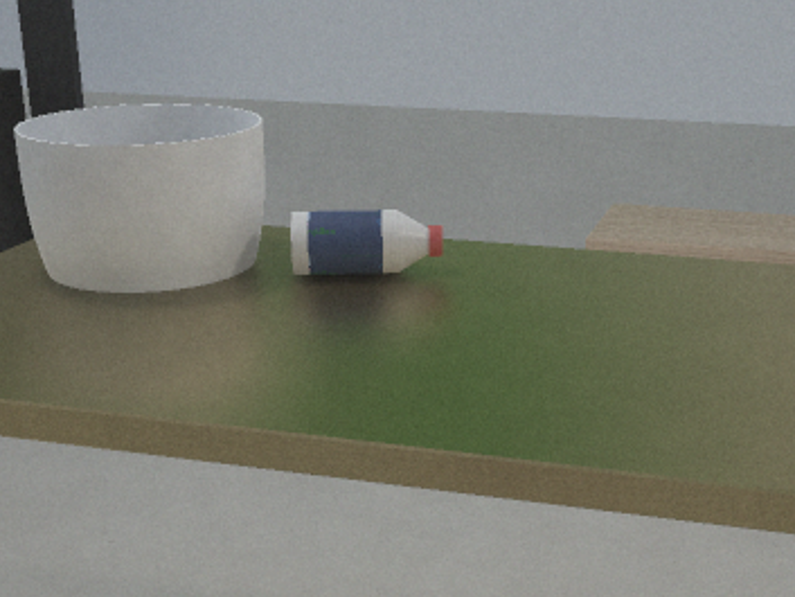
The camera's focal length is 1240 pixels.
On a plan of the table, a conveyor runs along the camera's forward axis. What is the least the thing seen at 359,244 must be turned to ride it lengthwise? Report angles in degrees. 90
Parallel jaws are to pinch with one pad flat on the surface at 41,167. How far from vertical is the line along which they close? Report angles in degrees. 89
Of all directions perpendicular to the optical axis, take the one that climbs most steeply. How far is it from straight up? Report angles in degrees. 18
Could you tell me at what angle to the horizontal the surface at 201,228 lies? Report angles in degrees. 84
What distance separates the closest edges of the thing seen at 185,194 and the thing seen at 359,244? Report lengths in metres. 0.03
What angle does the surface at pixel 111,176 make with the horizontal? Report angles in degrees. 89
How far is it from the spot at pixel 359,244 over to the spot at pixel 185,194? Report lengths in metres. 0.16
